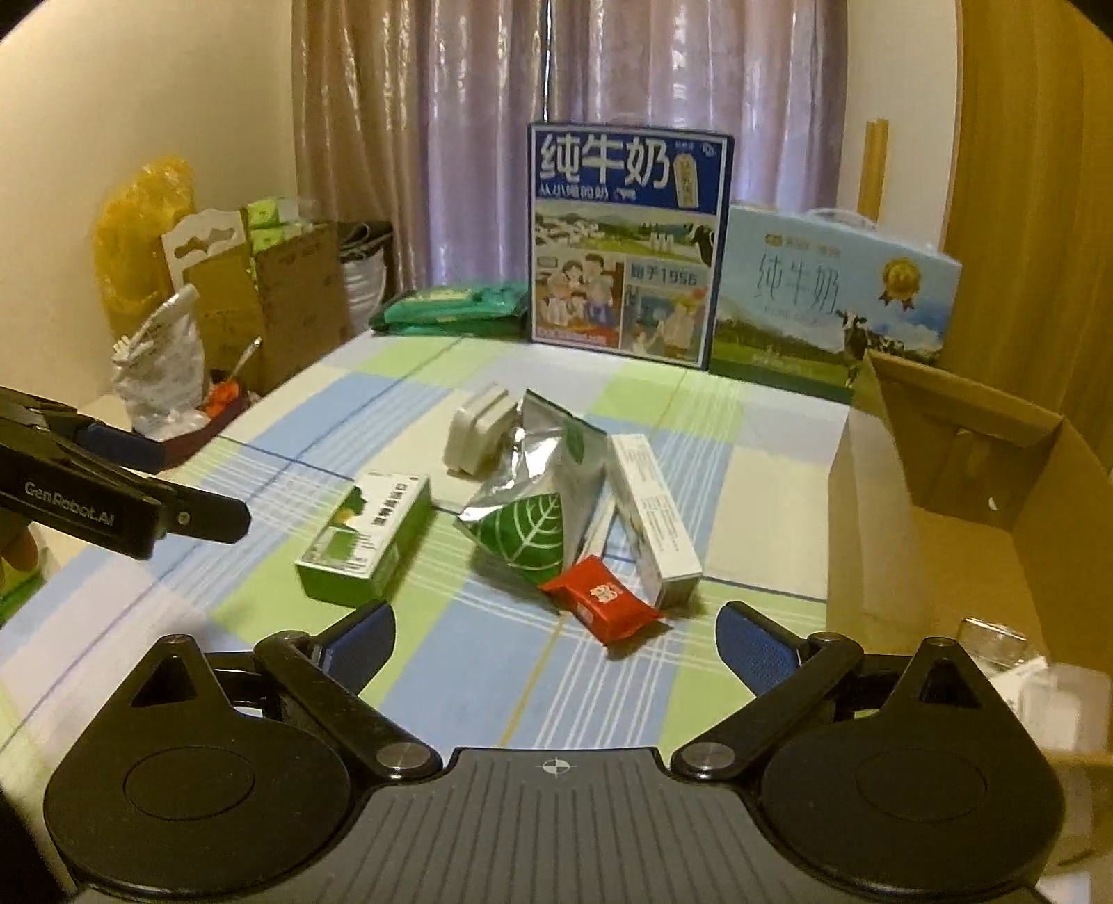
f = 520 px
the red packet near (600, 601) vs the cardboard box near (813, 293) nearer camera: red packet
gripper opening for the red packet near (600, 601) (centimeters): 3.4
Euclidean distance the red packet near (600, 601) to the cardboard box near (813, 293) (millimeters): 411
